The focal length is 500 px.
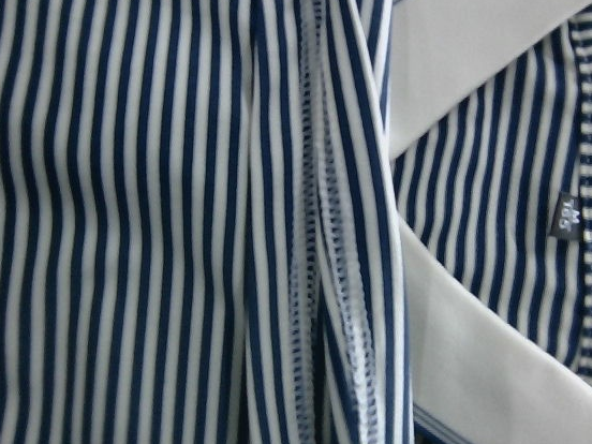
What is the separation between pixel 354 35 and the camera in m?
0.13

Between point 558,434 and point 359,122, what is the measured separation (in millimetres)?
110

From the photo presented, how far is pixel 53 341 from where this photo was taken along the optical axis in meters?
0.14

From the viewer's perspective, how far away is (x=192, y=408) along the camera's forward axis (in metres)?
0.14

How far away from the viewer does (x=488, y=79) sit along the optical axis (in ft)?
0.50

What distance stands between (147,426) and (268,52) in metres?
0.11

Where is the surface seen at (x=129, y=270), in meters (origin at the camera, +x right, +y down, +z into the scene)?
(-0.047, 0.014, 0.141)

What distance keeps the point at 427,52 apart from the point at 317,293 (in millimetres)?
81

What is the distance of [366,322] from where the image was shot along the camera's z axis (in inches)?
5.17

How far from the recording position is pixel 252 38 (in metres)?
0.14

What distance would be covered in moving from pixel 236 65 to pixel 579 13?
4.43 inches

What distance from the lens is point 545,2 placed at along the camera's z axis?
0.15 meters

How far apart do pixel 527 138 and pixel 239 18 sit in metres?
0.10

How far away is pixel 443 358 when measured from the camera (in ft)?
0.48

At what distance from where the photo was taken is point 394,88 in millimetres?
149

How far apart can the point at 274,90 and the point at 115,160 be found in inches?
1.89

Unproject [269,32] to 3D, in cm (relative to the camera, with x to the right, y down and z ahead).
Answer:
(-0.7, -5.4, 14.0)

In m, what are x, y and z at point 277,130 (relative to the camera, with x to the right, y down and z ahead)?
(-0.005, -0.026, 0.138)
